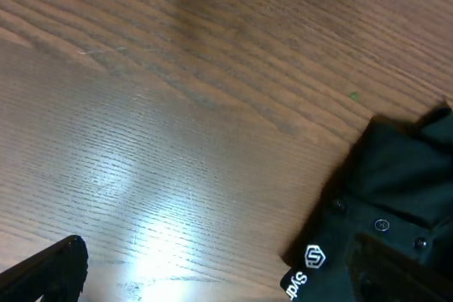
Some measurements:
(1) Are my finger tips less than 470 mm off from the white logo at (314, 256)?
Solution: yes
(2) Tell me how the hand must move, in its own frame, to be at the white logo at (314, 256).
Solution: right: 103 mm, down: 140 mm and forward: 126 mm
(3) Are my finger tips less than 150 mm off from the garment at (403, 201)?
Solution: no
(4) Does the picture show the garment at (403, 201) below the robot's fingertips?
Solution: no
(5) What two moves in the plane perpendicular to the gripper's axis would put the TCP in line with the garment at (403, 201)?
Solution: right: 186 mm and down: 86 mm
